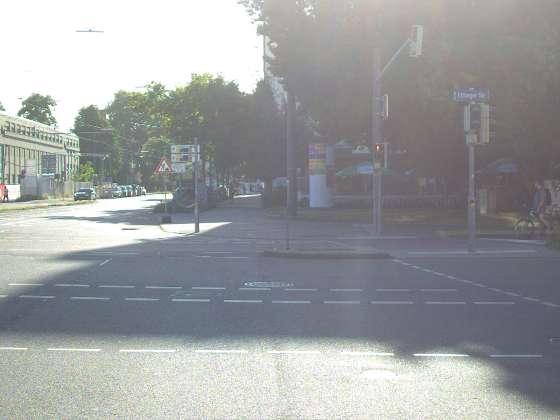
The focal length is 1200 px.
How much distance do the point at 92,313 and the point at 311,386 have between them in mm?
5787

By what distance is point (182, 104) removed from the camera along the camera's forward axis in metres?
76.3

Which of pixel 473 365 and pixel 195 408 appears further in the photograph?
pixel 473 365

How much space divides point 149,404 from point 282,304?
762cm

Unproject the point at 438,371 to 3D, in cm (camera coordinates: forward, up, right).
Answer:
(1064, -142, 140)

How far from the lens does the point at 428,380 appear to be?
402 inches

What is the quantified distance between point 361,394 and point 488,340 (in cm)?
374

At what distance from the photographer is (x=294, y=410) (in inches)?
339

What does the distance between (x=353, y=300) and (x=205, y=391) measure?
755 centimetres

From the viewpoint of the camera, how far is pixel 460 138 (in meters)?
49.2

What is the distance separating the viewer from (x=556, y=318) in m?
14.9

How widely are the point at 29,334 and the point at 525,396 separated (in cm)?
559

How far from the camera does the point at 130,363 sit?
10753 millimetres

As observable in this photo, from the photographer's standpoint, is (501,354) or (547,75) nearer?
(501,354)

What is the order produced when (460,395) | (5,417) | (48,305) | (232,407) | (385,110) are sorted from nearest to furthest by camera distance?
(5,417) < (232,407) < (460,395) < (48,305) < (385,110)

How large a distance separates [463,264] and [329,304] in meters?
7.12

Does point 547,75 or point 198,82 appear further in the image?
point 198,82

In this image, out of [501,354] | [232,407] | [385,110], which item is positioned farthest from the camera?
[385,110]

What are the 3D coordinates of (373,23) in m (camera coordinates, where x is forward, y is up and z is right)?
(44.30, 6.83, 3.46)

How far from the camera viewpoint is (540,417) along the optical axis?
8447 millimetres

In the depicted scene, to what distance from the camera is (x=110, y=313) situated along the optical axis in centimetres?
1469

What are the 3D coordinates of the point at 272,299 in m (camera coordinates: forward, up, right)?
(16.99, -1.25, -0.11)

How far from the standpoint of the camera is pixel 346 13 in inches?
1913
